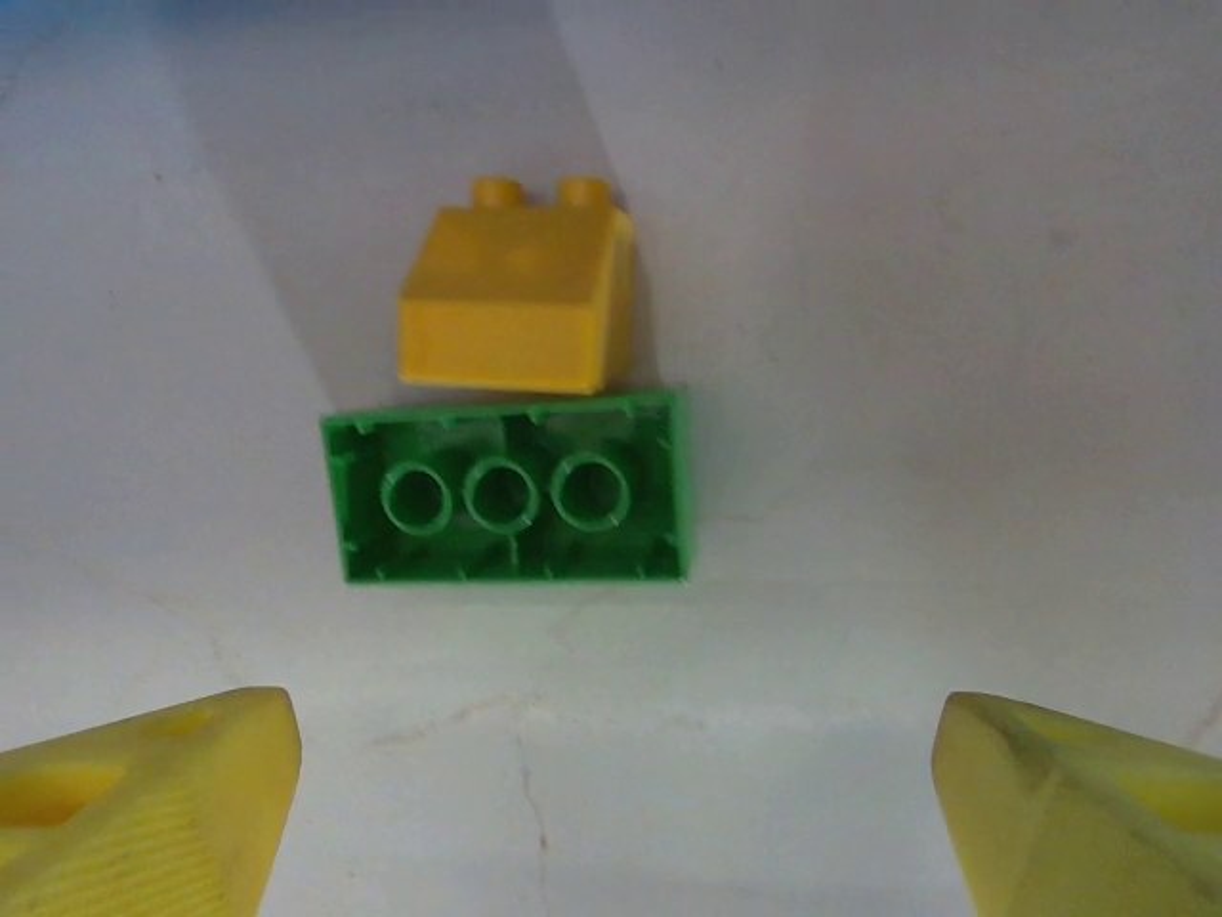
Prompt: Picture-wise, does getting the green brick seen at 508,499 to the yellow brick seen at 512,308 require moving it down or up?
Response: up

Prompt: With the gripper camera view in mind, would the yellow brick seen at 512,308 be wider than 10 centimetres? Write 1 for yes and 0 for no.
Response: 0

